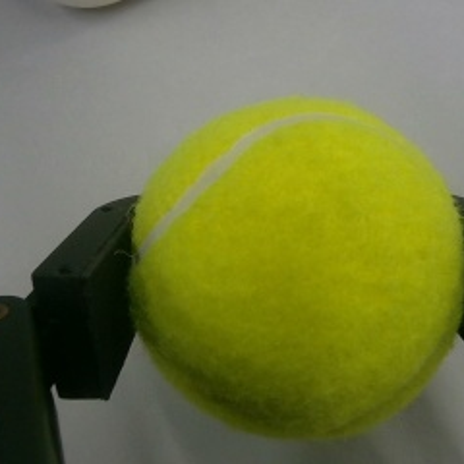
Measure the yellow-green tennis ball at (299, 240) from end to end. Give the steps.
Physical size ≈ 6.3 cm
Edge pixels: (291, 435), (306, 99)
Size in the image = sqrt((306 - 291)^2 + (435 - 99)^2) = 336 px
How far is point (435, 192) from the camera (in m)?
0.081
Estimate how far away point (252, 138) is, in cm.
7.6
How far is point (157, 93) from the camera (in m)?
0.158
